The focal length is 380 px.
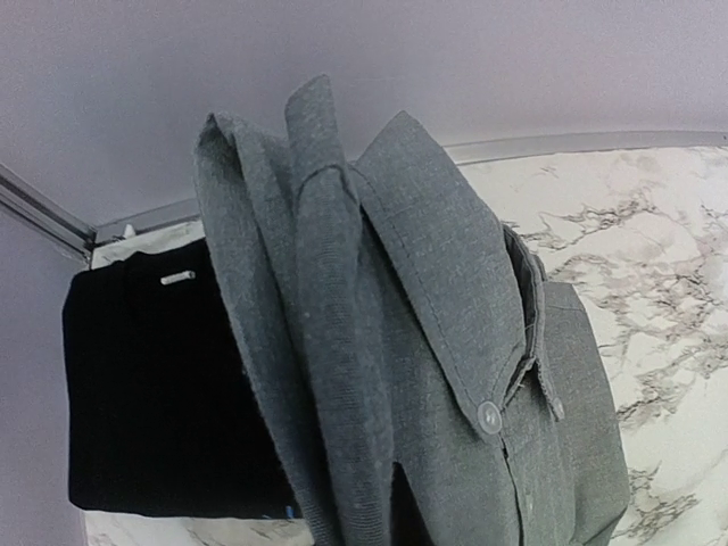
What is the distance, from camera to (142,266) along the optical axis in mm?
306

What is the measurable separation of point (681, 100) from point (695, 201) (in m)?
0.103

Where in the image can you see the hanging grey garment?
[420, 341]

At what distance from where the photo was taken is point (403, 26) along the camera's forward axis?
0.210 m

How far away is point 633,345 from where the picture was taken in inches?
9.63

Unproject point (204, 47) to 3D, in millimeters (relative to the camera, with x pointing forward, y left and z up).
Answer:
(203, 109, 152)

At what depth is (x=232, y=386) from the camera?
25.5 cm

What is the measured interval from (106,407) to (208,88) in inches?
10.72

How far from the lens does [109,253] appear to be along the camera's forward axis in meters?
0.355

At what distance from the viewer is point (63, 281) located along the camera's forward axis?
0.352m

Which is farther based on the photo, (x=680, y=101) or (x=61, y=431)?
(x=61, y=431)

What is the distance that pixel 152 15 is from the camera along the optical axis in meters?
0.169

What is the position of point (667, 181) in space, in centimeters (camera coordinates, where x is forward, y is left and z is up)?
(28.4, -28.4, 9.5)

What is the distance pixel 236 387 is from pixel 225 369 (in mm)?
16

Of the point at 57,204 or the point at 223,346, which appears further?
the point at 57,204

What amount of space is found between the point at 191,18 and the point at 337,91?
0.119 metres

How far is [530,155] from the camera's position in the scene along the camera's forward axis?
314 mm

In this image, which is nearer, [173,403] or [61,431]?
[173,403]
